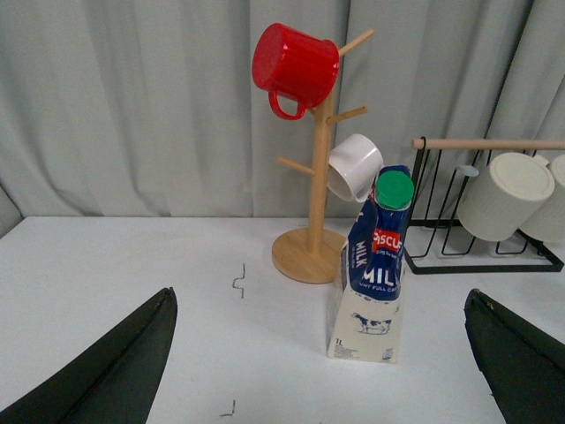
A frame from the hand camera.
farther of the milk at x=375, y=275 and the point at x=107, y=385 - the milk at x=375, y=275
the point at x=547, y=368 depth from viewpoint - 0.072 meters
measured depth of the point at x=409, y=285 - 0.479 meters
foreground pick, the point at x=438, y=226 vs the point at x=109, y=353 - the point at x=109, y=353
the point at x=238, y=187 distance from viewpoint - 0.571 meters
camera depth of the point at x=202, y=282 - 0.480 meters
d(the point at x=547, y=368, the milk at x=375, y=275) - 0.221 meters
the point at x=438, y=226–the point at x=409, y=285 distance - 0.164 meters
